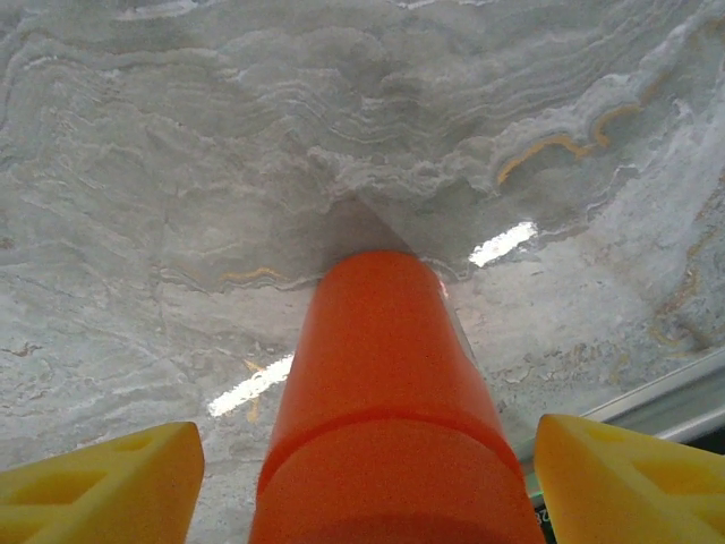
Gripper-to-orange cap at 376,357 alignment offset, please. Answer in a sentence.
The horizontal and vertical correction to target the orange cap at 376,357 is 0.2 centimeters right and 1.5 centimeters up.
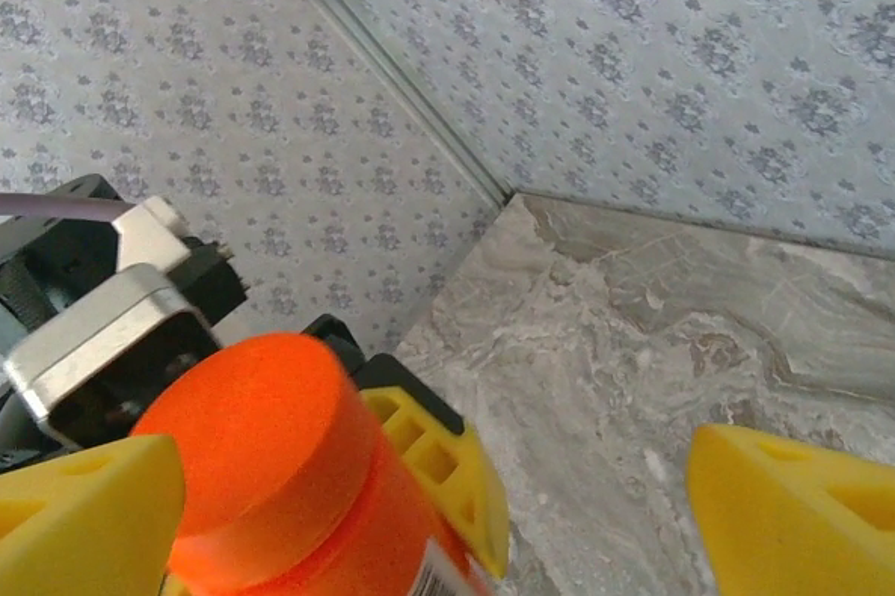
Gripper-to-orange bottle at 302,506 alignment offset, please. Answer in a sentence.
The horizontal and vertical correction to target the orange bottle at 302,506 is 2.4 centimeters left and 1.8 centimeters down.
